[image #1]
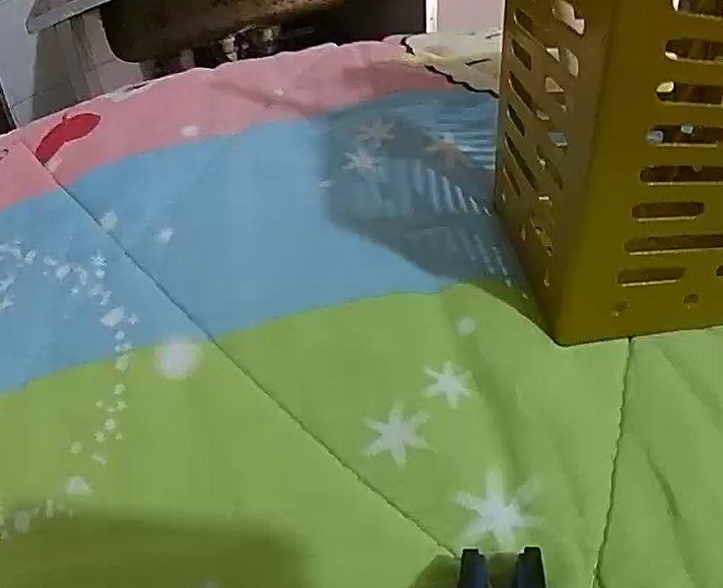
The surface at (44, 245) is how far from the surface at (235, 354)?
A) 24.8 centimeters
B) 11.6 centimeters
B)

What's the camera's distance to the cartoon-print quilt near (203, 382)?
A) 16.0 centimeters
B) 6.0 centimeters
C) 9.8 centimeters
A)

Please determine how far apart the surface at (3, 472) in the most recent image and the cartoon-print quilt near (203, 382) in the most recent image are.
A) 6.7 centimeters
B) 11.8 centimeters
A)

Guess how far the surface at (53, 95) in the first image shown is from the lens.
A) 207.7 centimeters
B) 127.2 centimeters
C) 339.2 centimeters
B)

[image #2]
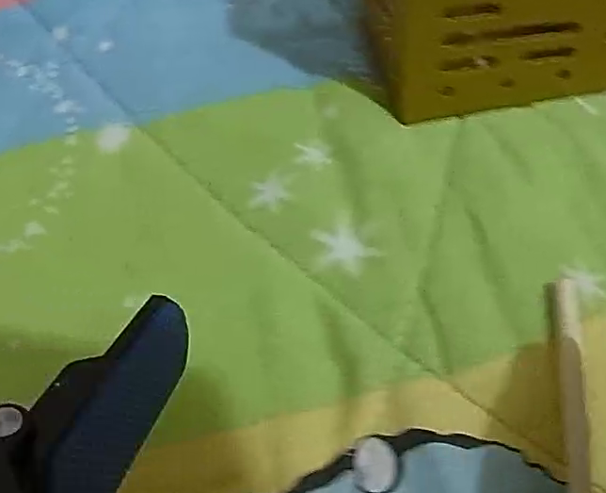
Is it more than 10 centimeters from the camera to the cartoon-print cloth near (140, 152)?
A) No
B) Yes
B)

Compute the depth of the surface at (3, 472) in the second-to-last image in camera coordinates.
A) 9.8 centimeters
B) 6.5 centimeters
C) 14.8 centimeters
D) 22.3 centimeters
C)

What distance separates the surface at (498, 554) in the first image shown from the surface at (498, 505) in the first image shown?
1.2 centimeters

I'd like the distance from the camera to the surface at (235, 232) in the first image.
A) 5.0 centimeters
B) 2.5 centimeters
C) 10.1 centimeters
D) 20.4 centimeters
D)

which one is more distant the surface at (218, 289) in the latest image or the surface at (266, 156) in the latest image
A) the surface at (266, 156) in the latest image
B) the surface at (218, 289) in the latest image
A)

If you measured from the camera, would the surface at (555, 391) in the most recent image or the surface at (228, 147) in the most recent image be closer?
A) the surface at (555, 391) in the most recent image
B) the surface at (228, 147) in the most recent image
A)

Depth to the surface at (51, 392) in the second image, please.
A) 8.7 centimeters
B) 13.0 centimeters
A)

